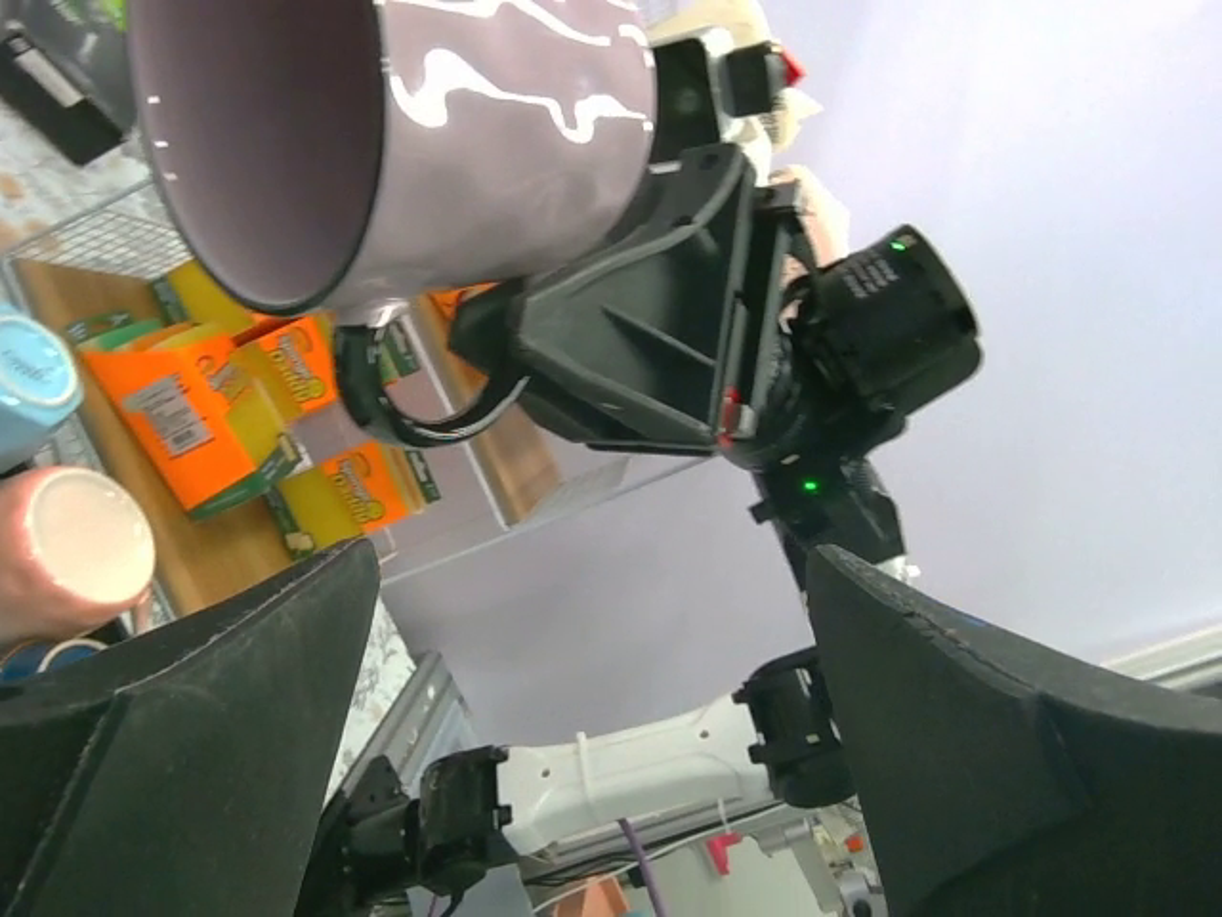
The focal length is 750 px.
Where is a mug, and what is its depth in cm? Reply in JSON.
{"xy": [358, 153], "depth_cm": 18.8}
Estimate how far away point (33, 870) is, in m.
0.064
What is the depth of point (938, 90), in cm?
69.3
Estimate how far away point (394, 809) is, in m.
0.589
